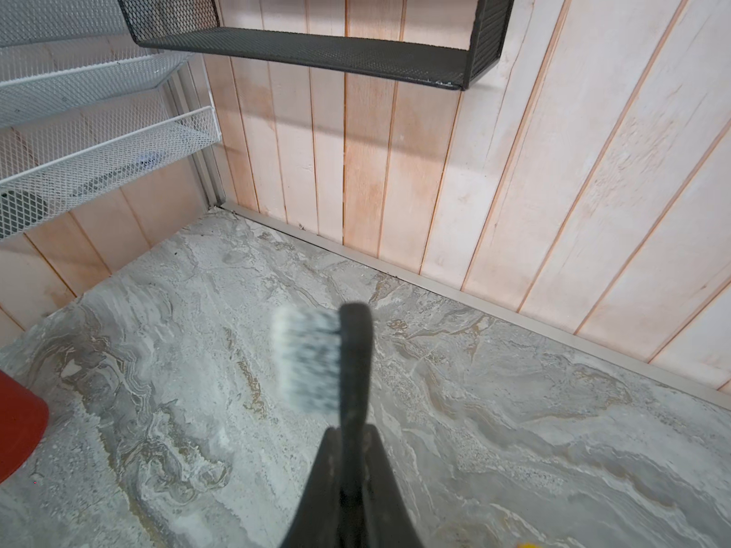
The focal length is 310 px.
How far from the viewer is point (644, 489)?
10.76 inches

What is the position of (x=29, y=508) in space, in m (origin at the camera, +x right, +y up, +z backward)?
(-0.281, -0.184, -0.245)

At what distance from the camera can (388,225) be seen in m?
0.474

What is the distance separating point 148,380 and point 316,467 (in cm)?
34.2

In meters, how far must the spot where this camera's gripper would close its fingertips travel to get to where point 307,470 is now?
0.217

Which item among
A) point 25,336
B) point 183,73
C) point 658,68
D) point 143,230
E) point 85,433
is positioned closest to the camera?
point 658,68

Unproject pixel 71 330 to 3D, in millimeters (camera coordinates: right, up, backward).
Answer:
(-367, -66, -366)

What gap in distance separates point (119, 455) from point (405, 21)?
491mm

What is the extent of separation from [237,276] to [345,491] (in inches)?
16.38

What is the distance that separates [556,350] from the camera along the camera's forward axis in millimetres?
366

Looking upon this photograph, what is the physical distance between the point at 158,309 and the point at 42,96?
0.239 metres

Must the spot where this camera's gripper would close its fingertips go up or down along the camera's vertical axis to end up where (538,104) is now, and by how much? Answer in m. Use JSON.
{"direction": "up", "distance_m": 0.204}

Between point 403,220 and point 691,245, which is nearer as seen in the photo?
point 691,245

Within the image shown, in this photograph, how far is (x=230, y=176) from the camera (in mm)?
582

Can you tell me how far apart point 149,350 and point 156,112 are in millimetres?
304

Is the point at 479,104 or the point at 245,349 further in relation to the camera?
the point at 245,349

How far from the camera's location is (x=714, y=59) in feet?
0.784

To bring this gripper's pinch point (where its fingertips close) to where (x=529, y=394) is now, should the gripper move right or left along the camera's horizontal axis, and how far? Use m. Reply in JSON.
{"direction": "right", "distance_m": 0.174}

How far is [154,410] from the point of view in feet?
0.999

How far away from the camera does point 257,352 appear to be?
0.355 m

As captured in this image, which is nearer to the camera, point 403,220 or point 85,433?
point 85,433

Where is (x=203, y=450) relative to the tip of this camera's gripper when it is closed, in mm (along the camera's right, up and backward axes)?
(-148, -104, -185)

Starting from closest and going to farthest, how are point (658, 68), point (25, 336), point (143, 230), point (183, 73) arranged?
point (658, 68)
point (25, 336)
point (183, 73)
point (143, 230)

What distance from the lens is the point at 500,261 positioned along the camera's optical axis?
407 mm

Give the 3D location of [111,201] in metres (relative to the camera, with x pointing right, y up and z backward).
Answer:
(-0.369, 0.098, -0.427)

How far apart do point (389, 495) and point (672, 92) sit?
0.359m

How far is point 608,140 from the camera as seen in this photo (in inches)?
11.55
